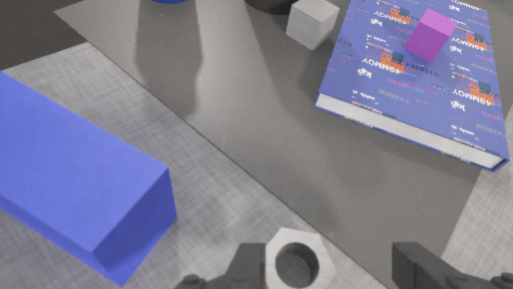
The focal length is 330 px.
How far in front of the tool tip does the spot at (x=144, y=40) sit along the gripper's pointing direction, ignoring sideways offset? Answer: Close to 10.4 cm.
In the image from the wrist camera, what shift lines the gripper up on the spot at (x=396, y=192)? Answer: 5.1 cm to the right and 1.9 cm up, then it's aligned.
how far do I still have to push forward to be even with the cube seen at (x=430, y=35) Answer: 10.9 cm from the fingertips.
